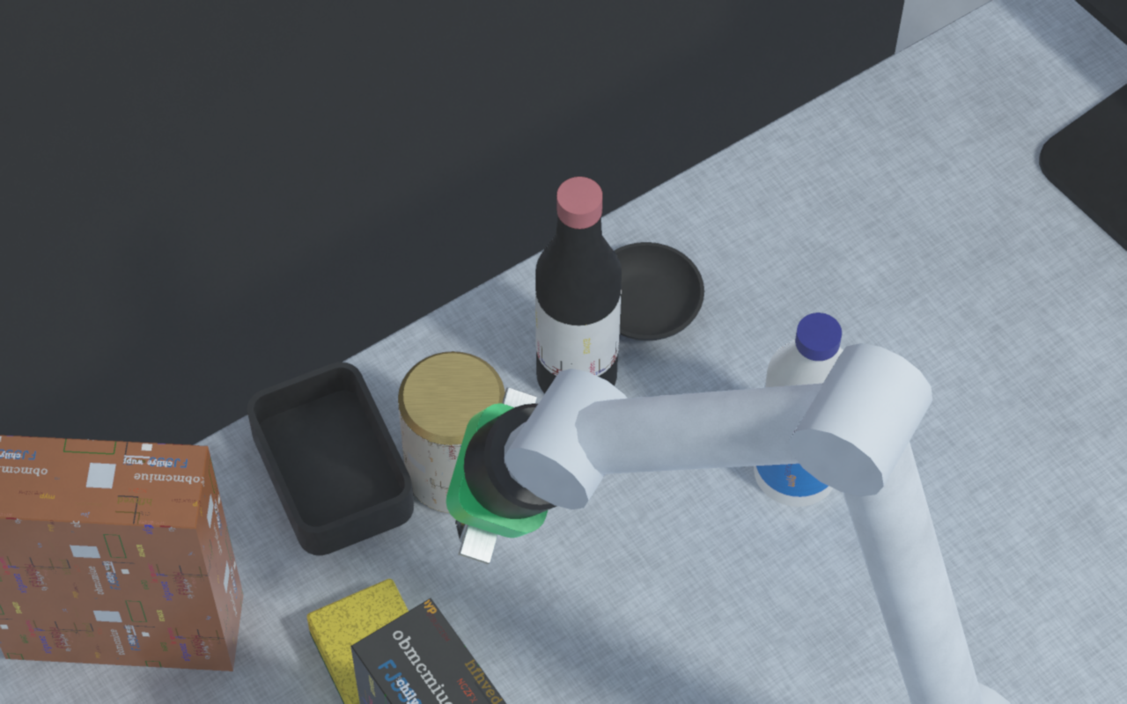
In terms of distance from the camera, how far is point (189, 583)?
1645 millimetres

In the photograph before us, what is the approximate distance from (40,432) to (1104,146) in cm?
102.5

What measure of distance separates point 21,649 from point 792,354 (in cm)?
56.5

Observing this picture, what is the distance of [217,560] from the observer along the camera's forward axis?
5.483 feet

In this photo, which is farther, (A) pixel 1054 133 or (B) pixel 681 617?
(A) pixel 1054 133

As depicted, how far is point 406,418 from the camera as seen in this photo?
5.723ft

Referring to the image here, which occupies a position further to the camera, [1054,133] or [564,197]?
[1054,133]

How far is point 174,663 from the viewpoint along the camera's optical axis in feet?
5.767

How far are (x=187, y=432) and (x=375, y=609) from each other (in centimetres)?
83.8

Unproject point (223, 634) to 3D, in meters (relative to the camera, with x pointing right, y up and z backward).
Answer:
(-0.228, -0.189, -1.711)

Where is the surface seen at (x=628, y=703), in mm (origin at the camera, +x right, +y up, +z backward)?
(44, -241, -1753)

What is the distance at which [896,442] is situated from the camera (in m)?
1.324

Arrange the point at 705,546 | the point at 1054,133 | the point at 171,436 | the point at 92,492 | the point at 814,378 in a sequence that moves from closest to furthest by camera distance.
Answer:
the point at 92,492
the point at 814,378
the point at 705,546
the point at 1054,133
the point at 171,436

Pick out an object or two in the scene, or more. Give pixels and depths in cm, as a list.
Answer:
- can [441,417]: 174.2 cm
- tray [330,458]: 184.7 cm

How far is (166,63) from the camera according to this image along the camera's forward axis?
2090 mm

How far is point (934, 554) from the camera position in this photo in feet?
4.667

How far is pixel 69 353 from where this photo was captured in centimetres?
232.3

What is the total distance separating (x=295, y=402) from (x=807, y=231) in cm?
41.4
